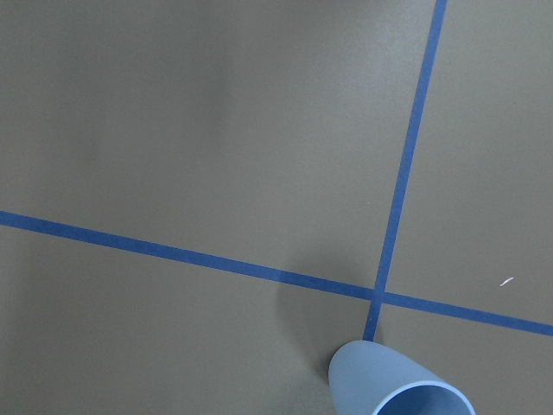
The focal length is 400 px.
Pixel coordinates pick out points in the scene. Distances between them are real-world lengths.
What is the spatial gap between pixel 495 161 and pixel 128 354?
35.1 centimetres

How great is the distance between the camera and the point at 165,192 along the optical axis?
0.31 m

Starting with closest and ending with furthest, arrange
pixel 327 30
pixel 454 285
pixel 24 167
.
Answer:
pixel 24 167, pixel 327 30, pixel 454 285

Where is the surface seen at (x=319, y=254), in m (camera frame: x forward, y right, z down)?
(0.336, 0.035, 0.037)

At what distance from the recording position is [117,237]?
1.015 ft

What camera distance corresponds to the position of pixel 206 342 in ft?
1.06

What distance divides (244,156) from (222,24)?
105mm

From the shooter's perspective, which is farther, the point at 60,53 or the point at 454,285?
the point at 454,285

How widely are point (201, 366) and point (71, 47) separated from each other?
26.5 cm

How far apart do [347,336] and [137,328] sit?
17.2 cm

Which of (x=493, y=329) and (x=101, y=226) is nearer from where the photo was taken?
(x=101, y=226)

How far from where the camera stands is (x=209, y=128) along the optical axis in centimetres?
31.8

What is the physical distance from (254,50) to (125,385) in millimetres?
283

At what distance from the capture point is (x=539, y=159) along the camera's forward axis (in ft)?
1.20

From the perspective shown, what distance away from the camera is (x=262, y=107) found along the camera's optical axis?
0.32 meters

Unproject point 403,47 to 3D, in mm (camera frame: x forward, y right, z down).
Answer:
(341, 107, -137)

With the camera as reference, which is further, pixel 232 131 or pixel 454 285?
pixel 454 285

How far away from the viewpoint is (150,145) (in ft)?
1.02

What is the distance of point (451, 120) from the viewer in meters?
0.35

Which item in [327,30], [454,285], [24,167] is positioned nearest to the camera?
[24,167]

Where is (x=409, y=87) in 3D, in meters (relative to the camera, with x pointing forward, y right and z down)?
(0.343, 0.113, -0.104)

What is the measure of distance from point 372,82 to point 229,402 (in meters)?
0.29

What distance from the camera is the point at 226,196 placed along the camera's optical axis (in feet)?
1.05
